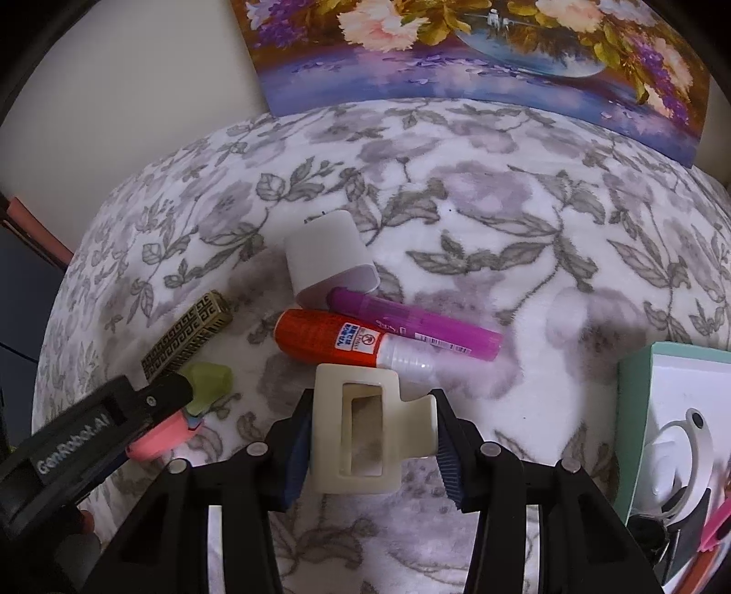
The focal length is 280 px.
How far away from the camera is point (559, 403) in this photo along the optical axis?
11.0 centimetres

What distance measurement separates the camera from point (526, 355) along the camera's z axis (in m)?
0.12

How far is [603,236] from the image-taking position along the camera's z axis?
0.14 meters

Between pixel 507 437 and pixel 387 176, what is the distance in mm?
181

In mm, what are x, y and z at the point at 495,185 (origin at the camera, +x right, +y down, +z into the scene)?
(82, -89, 154)

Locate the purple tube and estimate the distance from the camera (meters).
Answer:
(411, 325), 0.124 meters

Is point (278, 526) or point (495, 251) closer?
point (278, 526)

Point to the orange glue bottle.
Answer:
(338,338)

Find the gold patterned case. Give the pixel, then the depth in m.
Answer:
(188,341), 0.147 m

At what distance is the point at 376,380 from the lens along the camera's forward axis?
0.11 meters

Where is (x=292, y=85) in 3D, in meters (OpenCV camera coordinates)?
(-0.090, -0.272, 0.229)

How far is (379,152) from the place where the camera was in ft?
0.64

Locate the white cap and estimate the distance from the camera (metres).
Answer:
(325,256), 0.135 metres

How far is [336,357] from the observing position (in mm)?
122

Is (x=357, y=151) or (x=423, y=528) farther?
(x=357, y=151)

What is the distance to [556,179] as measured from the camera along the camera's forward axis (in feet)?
0.48

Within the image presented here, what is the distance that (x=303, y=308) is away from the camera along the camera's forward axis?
14.1 cm

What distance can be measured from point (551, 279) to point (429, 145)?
14.2cm

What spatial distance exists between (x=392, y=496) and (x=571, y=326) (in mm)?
124

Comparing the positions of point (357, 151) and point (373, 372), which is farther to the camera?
point (357, 151)

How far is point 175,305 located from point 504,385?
0.23 metres
